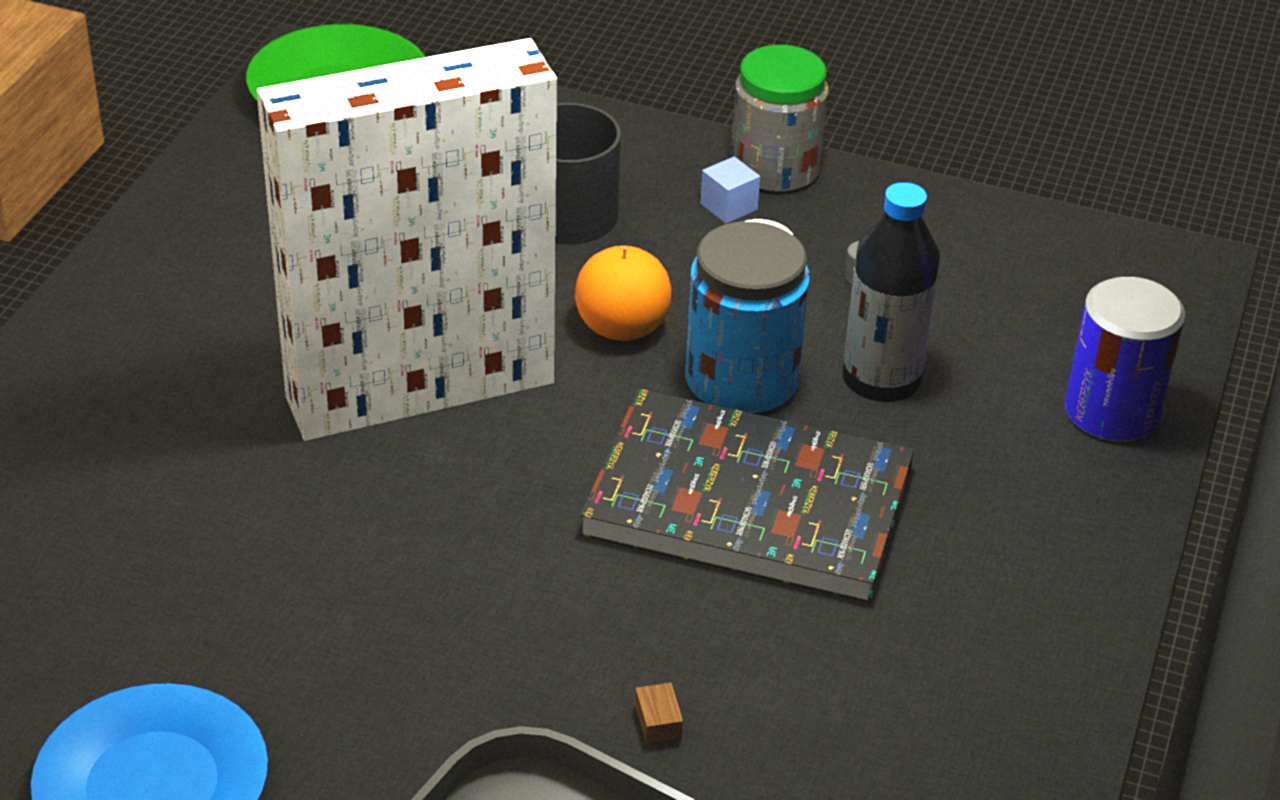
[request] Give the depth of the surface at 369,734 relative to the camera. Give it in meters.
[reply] 1.5
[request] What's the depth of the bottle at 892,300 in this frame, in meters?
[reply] 1.7
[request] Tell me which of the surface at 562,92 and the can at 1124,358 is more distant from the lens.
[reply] surface at 562,92
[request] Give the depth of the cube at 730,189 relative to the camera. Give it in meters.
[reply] 1.9
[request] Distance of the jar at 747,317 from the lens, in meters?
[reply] 1.7
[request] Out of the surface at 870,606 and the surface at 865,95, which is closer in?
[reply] surface at 870,606
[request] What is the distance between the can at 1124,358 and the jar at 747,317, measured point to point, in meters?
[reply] 0.3
